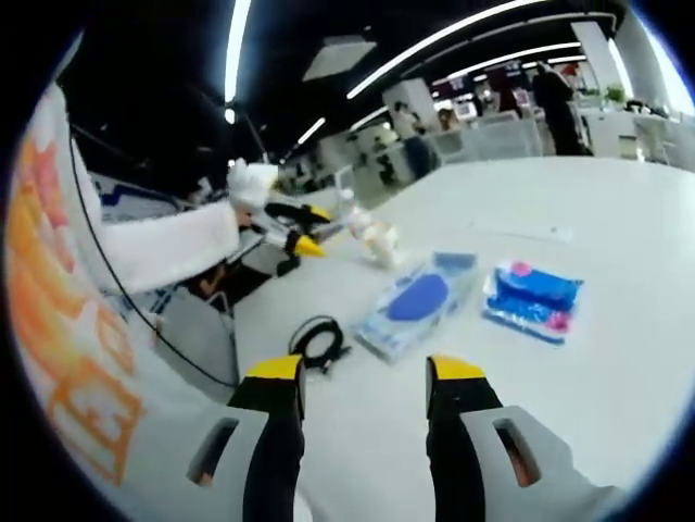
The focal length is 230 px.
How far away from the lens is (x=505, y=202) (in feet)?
1.612

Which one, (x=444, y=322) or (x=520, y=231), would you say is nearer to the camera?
(x=444, y=322)

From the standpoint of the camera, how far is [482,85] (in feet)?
7.898

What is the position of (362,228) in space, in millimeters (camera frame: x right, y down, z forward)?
(5, -58, 509)

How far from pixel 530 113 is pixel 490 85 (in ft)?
2.220

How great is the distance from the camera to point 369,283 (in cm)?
46.5

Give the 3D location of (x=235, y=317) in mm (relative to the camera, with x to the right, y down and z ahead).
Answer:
(-383, 191, 613)

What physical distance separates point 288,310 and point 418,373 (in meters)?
0.363

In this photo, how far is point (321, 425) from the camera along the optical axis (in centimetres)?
22.3

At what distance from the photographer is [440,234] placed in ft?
1.668

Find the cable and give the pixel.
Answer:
(320, 339)

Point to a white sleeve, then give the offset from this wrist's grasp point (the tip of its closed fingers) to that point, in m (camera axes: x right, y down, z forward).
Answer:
[162,249], offset (-0.296, -0.063, 0.113)

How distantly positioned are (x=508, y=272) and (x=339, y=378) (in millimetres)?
276

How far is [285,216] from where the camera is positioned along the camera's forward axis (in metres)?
0.389

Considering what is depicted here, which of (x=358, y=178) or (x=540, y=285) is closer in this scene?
(x=540, y=285)

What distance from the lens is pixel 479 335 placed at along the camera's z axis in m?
0.246

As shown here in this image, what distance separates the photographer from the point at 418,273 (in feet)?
1.324

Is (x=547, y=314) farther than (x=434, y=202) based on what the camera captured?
No

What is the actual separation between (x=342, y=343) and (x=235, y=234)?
9.73 inches
